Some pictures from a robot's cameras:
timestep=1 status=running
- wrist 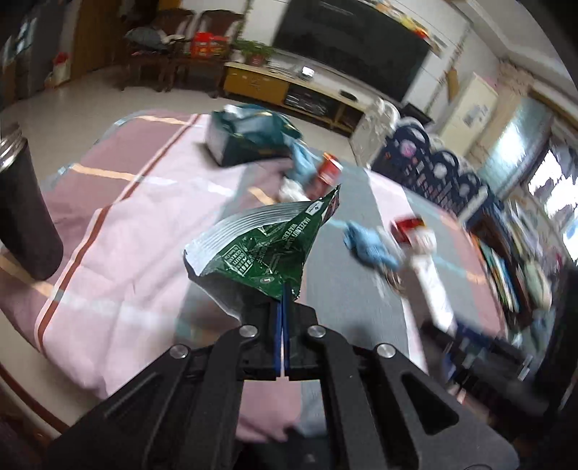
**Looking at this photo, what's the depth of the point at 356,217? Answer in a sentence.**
From the lens, the point at 356,217 is about 382 millimetres away.

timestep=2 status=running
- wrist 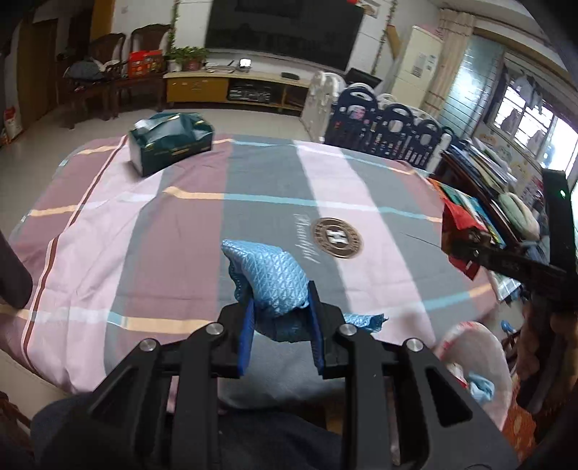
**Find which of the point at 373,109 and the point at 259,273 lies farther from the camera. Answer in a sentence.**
Between the point at 373,109 and the point at 259,273, the one lying at greater depth is the point at 373,109.

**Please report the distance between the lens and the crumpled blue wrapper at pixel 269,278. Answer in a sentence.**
The range from the camera to the crumpled blue wrapper at pixel 269,278 is 103 millimetres.

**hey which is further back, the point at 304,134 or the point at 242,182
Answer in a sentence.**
Out of the point at 304,134 and the point at 242,182, the one further from the camera is the point at 304,134.

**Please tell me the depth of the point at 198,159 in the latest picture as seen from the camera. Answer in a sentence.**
The camera is separated from the point at 198,159 in the latest picture by 390 millimetres.

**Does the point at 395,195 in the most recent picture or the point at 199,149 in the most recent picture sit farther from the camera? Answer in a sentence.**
Of the point at 395,195 in the most recent picture and the point at 199,149 in the most recent picture, the more remote from the camera is the point at 395,195 in the most recent picture.

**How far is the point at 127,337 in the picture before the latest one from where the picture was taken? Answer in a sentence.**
The range from the camera to the point at 127,337 in the picture before the latest one is 144 millimetres.

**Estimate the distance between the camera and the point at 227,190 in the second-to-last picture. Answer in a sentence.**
As far as I can tell, the point at 227,190 in the second-to-last picture is 313 millimetres from the camera.

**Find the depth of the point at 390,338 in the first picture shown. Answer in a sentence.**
The point at 390,338 in the first picture shown is at a depth of 236 millimetres.

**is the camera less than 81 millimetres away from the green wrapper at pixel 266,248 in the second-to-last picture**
no

